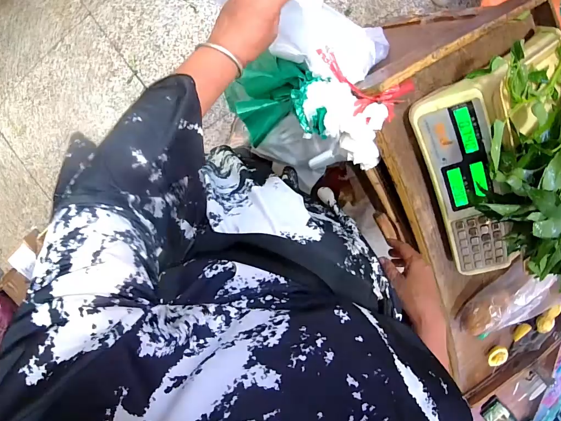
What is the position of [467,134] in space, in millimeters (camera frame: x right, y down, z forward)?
(248, -94, 390)

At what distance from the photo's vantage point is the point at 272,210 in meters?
0.40

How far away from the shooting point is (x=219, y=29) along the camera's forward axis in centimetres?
33.6

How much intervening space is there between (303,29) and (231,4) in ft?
0.38

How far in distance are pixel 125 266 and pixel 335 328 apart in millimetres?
144

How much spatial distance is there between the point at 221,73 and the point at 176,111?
0.243 feet

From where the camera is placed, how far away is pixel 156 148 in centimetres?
26.1

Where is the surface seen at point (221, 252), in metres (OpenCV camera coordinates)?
(-0.059, 0.042, 0.336)

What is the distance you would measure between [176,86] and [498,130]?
1.158 feet

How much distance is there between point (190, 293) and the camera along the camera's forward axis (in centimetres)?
30.8

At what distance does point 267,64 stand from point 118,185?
39.3 cm

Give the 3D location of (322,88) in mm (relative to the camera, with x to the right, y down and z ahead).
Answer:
(56, -154, 413)

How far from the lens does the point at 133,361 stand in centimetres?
15.7

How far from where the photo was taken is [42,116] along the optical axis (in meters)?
0.99

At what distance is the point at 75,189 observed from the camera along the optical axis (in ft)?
0.72

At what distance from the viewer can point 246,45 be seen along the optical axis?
32.8 cm

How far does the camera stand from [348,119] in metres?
0.42

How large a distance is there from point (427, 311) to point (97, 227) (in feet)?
1.33
